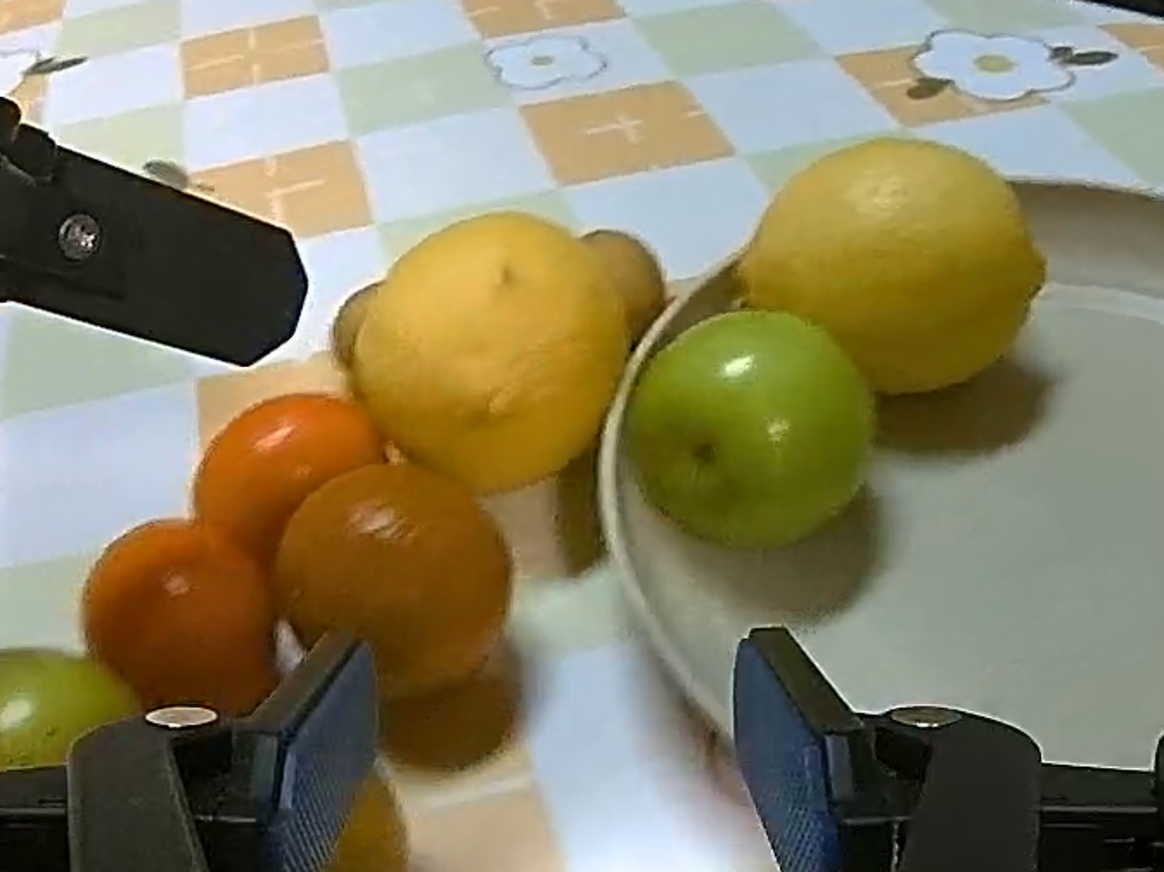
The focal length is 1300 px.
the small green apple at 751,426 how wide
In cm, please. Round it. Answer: 5 cm
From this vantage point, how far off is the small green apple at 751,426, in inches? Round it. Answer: 9 in
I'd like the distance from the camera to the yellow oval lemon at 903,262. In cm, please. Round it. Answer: 25 cm
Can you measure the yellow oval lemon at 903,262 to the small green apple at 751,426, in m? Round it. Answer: 0.05 m
